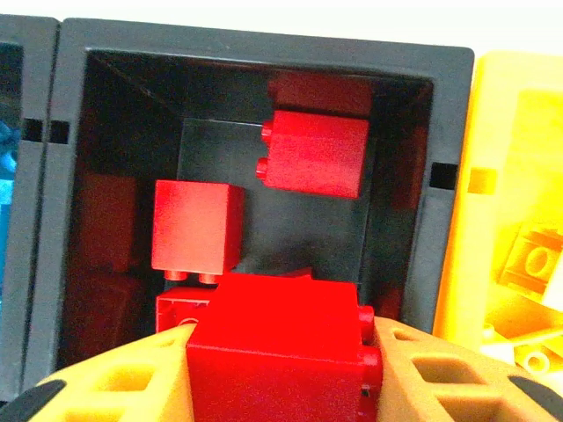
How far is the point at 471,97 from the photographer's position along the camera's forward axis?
0.314ft

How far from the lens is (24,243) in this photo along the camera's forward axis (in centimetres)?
10.7

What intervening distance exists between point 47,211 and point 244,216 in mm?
88

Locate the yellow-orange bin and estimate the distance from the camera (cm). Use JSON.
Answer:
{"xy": [457, 220], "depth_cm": 9.3}

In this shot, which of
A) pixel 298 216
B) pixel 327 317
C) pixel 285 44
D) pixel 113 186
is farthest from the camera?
pixel 298 216

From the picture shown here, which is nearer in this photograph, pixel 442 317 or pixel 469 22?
pixel 442 317

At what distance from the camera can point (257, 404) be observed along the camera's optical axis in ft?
0.23

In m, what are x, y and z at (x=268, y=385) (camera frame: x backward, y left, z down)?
(-0.070, 0.002, 0.035)

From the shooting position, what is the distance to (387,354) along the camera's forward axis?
0.07 metres

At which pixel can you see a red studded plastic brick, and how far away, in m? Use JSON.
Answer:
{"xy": [273, 321], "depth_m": 0.077}

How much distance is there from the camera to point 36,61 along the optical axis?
0.344 feet

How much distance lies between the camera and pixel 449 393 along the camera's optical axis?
2.27 inches

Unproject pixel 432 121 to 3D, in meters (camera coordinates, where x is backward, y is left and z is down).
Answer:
(-0.095, -0.043, -0.025)

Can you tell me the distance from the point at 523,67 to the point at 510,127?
1.6cm

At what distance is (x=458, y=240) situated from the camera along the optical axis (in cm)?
9.2

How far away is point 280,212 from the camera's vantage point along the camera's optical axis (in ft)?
0.57

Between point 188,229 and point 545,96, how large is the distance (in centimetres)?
12.8

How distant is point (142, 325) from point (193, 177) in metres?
0.07

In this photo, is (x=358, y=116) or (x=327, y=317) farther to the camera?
(x=358, y=116)
